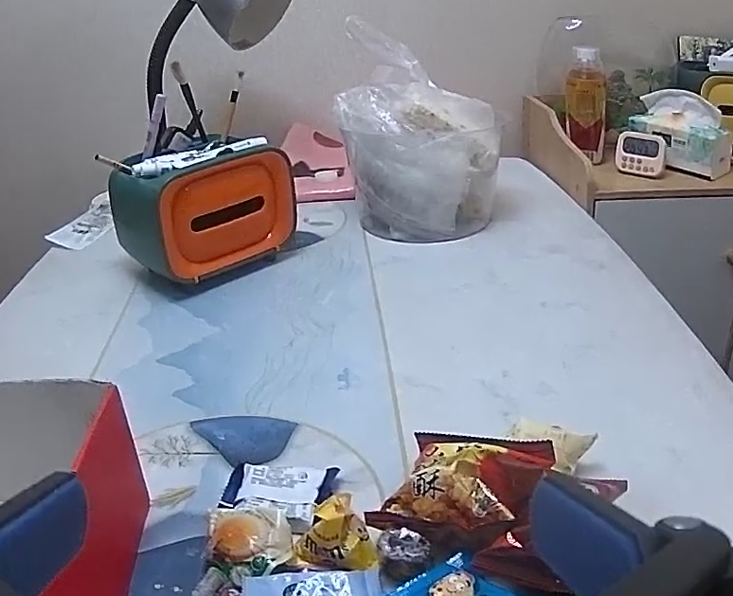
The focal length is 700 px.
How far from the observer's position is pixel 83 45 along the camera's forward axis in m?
1.14

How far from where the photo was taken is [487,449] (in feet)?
1.46

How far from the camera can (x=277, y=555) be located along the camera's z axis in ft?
1.36

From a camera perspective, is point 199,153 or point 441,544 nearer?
point 441,544

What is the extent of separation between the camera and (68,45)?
44.85 inches

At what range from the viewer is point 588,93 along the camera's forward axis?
3.383ft

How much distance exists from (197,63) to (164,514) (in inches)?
36.02

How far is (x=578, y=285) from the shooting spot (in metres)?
0.77

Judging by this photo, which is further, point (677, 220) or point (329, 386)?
point (677, 220)

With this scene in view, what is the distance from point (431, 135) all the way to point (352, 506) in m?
0.50

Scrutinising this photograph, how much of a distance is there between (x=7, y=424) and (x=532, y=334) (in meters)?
0.48

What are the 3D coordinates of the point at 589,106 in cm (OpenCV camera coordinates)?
(35.1, -29.8, 103.7)

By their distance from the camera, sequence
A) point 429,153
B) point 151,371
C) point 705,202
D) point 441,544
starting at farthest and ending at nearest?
1. point 705,202
2. point 429,153
3. point 151,371
4. point 441,544

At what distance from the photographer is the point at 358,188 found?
3.050ft

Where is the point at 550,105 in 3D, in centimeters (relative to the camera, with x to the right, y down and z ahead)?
(31.2, -32.2, 112.9)

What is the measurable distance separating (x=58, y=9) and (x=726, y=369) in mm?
1339

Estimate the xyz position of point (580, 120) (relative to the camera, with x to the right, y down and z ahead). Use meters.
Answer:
(0.337, -0.277, 1.049)

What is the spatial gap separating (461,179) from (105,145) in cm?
70.9

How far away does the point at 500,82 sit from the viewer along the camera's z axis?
47.78 inches

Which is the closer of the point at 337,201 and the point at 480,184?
the point at 480,184

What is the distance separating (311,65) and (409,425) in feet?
2.69

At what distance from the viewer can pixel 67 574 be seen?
0.33m

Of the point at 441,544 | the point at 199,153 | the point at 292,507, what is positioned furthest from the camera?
the point at 199,153
